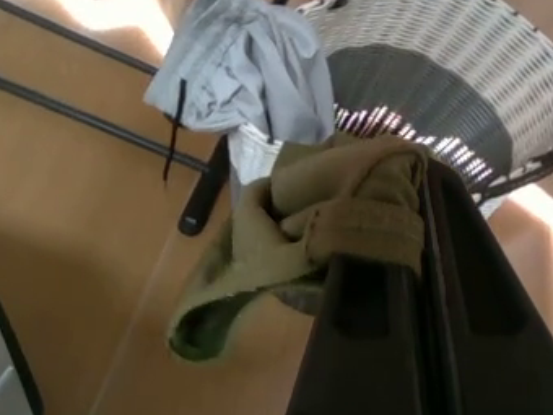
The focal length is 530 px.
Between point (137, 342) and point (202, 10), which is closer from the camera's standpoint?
point (202, 10)

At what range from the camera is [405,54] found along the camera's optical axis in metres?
0.798

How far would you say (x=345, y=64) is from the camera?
0.779 m

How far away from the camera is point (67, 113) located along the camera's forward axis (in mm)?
880

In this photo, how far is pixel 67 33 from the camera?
0.936 m

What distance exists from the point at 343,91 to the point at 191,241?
1.116ft

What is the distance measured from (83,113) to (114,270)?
0.851 feet

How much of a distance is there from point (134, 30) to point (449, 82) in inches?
22.31

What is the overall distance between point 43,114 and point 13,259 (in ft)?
0.755

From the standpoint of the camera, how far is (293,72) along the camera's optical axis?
1.791ft

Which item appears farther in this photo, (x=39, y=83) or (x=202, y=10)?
(x=39, y=83)

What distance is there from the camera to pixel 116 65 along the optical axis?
0.938 metres

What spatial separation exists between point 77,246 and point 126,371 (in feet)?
0.630

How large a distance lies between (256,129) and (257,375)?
1.398ft

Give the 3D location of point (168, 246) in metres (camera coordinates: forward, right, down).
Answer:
(0.847, -0.160, 0.060)

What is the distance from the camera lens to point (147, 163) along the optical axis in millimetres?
893

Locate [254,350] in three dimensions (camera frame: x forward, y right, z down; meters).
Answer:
(0.824, -0.029, 0.218)

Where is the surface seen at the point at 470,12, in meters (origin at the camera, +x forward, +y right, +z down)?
(0.718, 0.279, -0.281)

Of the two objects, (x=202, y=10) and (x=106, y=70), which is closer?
(x=202, y=10)

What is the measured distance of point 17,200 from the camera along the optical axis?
81.4cm

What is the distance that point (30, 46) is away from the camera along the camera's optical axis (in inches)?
35.98
